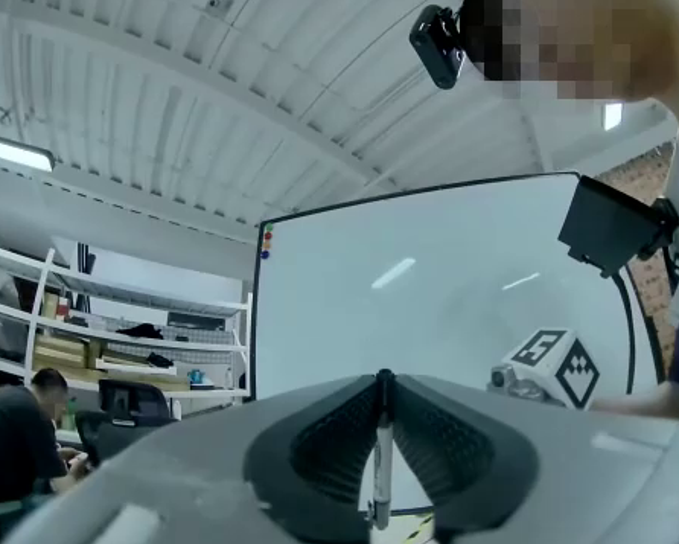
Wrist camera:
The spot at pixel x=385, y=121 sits one hundred fifty-five centimetres from the camera.
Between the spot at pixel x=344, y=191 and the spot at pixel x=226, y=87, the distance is one hundred forty centimetres.
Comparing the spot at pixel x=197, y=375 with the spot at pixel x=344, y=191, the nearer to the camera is the spot at pixel x=197, y=375.
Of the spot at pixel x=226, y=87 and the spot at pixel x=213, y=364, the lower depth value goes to the spot at pixel x=226, y=87.
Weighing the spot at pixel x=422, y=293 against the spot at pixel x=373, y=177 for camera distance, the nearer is the spot at pixel x=422, y=293.
